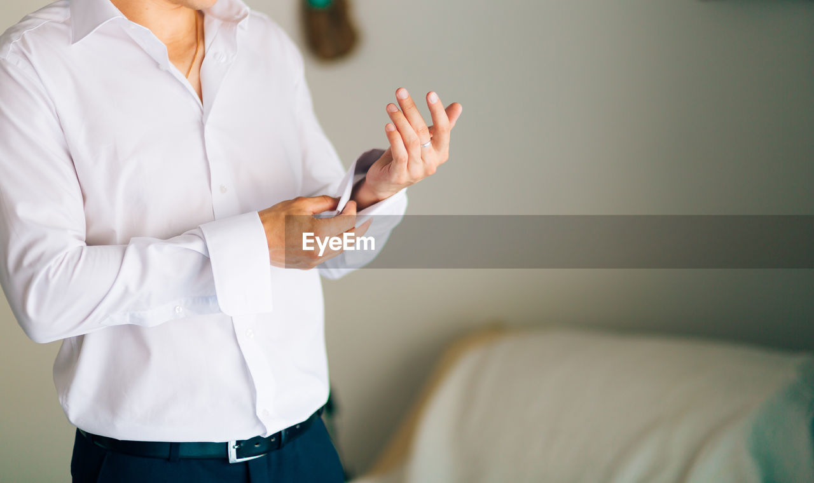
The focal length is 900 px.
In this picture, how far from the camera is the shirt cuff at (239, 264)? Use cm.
Roughly 112.9 cm from the viewpoint.
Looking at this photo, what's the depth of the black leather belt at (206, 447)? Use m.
1.196 m, roughly.
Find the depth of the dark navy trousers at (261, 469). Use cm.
The depth is 122.1 cm.
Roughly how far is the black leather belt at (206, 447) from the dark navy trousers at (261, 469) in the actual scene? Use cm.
The distance is about 8.2 cm.
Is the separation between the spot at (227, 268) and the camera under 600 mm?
No.
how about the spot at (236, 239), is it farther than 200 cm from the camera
No.
